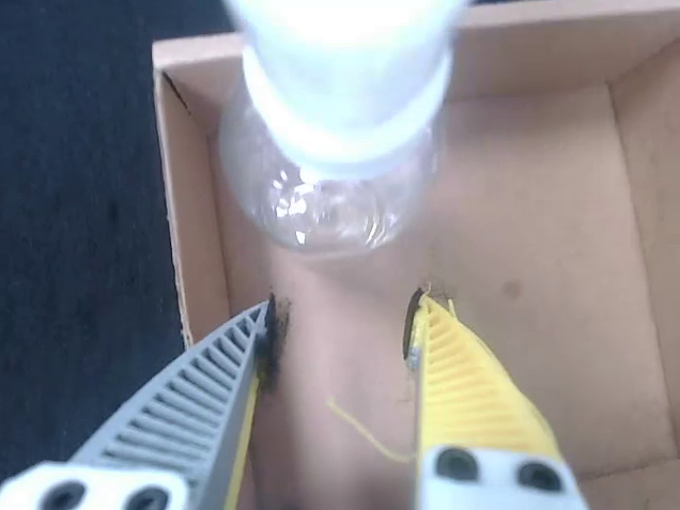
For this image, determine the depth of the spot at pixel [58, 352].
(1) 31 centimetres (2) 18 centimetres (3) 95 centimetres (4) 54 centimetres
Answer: 2
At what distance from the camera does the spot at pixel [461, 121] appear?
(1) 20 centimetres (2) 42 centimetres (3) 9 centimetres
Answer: 1
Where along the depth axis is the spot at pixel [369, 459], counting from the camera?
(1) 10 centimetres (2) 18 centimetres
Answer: 2
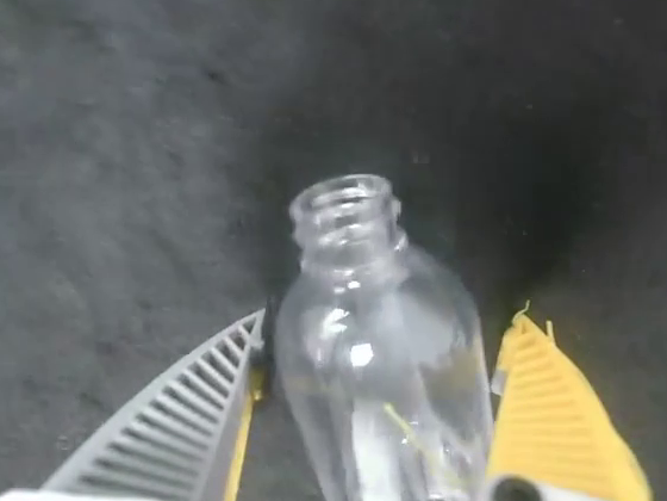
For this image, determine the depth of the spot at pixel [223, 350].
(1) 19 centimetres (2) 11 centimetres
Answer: 2
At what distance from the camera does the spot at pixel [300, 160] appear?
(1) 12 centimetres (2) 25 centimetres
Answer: 1
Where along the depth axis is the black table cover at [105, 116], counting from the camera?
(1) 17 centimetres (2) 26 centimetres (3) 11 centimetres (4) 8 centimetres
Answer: 3
